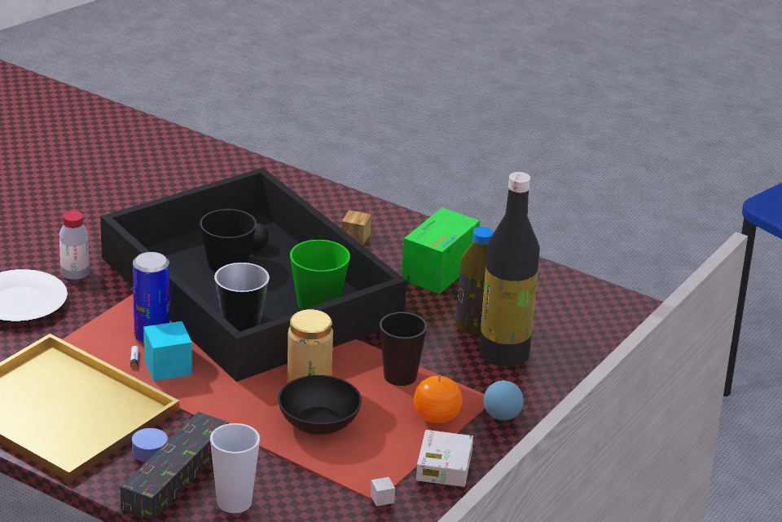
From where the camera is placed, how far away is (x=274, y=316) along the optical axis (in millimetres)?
3273

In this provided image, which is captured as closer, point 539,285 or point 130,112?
point 539,285

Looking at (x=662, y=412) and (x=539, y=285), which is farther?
(x=539, y=285)

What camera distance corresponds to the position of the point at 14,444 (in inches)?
116.62

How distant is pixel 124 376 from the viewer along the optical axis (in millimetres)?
3106

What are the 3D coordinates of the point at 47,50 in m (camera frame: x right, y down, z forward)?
(-0.924, -0.567, 5.809)

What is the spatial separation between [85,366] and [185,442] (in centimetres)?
27.8

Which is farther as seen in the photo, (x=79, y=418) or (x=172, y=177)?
(x=172, y=177)

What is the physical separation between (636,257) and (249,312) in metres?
1.99

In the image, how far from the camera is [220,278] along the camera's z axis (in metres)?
3.23

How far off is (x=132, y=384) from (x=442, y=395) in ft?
1.48

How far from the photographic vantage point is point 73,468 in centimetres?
291.5

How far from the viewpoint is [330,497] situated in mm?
2912

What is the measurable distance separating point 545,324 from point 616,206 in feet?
6.47

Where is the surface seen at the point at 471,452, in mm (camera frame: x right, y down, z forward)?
(111, 265, 2990)

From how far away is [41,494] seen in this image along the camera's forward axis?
418.9 cm

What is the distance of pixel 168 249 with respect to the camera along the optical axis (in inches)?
134.65

